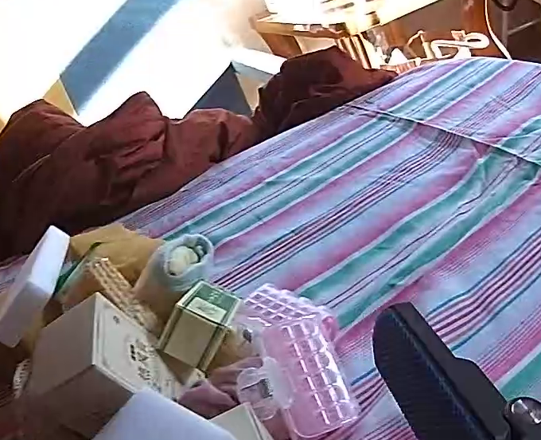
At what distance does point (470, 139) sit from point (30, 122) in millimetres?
541

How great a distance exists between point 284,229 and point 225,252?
0.057m

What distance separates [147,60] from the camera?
3.439ft

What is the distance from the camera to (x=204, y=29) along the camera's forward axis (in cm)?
107.9

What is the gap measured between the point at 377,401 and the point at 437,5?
3.854 ft

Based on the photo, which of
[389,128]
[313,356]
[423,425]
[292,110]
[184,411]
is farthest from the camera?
[292,110]

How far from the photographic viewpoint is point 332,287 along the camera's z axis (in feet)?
1.206

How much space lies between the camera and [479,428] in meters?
0.075

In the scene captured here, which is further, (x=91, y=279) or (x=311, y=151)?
(x=311, y=151)

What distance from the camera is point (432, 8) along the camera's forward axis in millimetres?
1169

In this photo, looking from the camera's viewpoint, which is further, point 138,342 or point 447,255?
point 447,255

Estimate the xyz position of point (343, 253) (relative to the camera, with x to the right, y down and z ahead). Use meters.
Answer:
(0.060, 0.028, 0.398)

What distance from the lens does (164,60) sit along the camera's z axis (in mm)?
1063

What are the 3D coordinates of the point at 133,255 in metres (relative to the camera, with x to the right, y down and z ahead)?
(-0.103, 0.028, 0.361)

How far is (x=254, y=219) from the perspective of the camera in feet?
1.586

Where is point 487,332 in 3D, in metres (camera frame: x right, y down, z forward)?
(0.136, 0.071, 0.279)

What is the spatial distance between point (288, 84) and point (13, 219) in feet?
1.348

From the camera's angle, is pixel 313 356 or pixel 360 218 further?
pixel 360 218

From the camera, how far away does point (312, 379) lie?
0.792 feet

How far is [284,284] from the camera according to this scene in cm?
38.8

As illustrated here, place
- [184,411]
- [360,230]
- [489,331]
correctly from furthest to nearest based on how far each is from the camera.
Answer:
1. [360,230]
2. [489,331]
3. [184,411]

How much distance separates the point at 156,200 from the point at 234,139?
5.67 inches

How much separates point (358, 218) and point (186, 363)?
0.733ft
